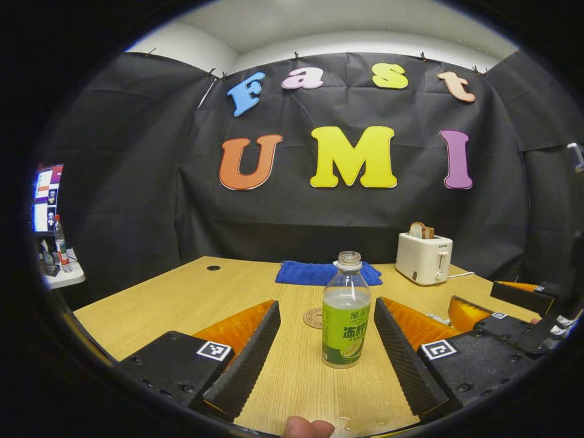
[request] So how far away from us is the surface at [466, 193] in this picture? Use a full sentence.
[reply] The surface at [466, 193] is at a depth of 0.544 m.
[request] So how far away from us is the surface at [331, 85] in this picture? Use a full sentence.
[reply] The surface at [331, 85] is at a depth of 0.711 m.
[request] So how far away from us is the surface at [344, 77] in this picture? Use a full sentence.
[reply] The surface at [344, 77] is at a depth of 0.695 m.
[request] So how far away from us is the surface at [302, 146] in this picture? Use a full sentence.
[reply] The surface at [302, 146] is at a depth of 0.736 m.
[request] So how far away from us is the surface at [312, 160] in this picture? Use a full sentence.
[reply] The surface at [312, 160] is at a depth of 0.719 m.
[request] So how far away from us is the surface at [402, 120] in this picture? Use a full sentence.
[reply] The surface at [402, 120] is at a depth of 0.608 m.
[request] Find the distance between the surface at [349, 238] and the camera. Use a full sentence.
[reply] The z-distance from the camera to the surface at [349, 238] is 0.667 m.
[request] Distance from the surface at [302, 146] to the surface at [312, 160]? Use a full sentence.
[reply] A straight line from the surface at [312, 160] to the surface at [302, 146] would be 0.089 m long.
